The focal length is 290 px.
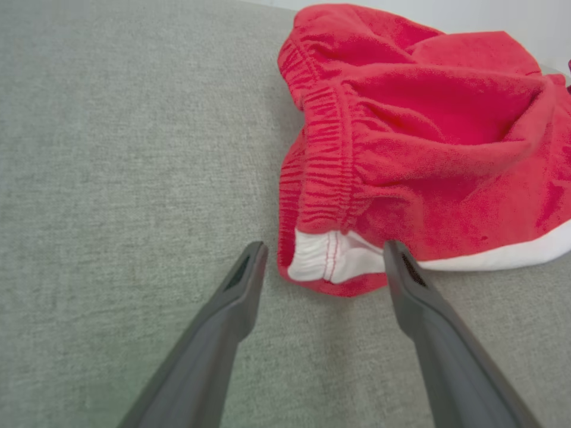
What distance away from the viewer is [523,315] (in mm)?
135

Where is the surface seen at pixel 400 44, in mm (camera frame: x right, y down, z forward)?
(87, -130, 209)

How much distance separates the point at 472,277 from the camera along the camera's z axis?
142 mm

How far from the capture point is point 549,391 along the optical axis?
116 mm

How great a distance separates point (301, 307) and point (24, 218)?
4.29 inches

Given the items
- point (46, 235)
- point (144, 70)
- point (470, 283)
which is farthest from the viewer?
point (144, 70)

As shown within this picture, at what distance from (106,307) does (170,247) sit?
0.092 feet

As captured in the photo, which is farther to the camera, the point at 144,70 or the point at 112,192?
the point at 144,70

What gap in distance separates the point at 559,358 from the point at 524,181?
0.300 feet

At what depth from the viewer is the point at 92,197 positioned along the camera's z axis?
12.3 centimetres

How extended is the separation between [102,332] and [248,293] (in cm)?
5.6

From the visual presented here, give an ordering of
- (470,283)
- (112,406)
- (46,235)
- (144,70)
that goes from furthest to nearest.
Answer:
(144,70)
(470,283)
(46,235)
(112,406)

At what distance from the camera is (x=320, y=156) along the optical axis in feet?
0.32

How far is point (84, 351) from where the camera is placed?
0.10 metres

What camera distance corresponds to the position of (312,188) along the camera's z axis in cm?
9.7

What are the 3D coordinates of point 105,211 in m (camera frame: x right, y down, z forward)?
(-0.070, -0.001, 0.121)

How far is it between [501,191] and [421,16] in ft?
1.86

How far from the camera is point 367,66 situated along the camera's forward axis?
0.378ft

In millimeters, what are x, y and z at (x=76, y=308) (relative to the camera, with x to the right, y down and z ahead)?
(-70, 32, 104)

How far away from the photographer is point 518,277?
146 millimetres

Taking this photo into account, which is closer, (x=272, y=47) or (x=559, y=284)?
(x=559, y=284)

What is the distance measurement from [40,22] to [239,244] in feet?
0.68

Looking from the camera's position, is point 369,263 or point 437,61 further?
point 437,61
